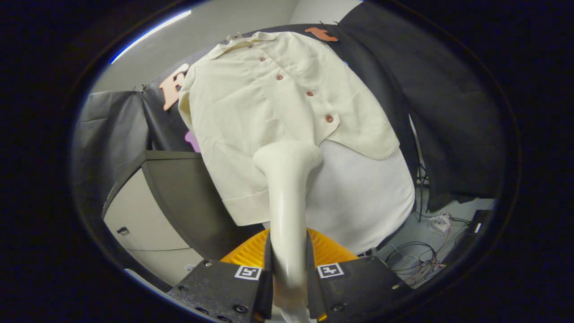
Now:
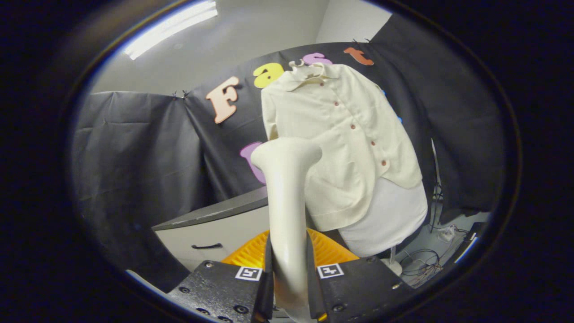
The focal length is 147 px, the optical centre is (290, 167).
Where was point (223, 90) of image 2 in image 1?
[174, 78]
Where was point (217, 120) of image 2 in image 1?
[165, 107]
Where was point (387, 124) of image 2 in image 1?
[334, 74]
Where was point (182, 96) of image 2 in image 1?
[141, 89]
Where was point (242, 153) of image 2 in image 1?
[186, 138]
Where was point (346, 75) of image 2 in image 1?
[285, 37]
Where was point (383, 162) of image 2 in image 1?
[328, 117]
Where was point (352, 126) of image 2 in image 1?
[279, 77]
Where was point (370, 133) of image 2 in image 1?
[306, 83]
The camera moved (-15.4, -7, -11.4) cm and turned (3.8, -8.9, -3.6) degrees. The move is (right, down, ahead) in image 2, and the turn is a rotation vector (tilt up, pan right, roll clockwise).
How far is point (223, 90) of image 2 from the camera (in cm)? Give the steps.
Same point in image 1: (174, 78)
Lens distortion: too large to triangulate
Depth ≈ 80.4 cm
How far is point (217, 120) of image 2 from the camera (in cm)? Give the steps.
Same point in image 1: (165, 107)
Lens distortion: too large to triangulate
Depth ≈ 81.7 cm
